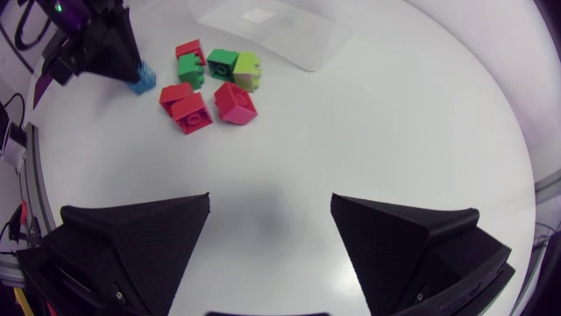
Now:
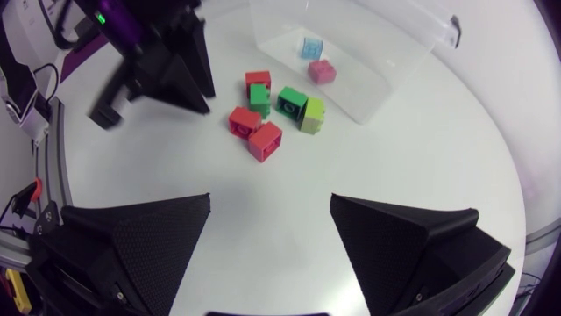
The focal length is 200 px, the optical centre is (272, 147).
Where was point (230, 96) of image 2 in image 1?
[167, 75]
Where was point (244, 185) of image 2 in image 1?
[183, 161]
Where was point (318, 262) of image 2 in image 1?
[275, 237]
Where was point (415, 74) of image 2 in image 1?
[376, 15]
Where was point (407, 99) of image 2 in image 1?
[367, 39]
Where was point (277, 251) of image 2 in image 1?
[225, 228]
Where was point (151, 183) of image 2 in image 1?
[105, 179]
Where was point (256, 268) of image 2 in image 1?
[206, 249]
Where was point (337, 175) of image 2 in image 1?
[285, 131]
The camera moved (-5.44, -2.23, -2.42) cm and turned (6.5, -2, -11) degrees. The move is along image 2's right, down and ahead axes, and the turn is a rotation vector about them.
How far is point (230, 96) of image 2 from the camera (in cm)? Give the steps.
Same point in image 1: (167, 75)
Lens distortion: too large to triangulate
Depth by eye ≈ 26.4 cm
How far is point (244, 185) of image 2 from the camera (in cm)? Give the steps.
Same point in image 1: (183, 161)
Lens distortion: too large to triangulate
Depth by eye ≈ 20.8 cm
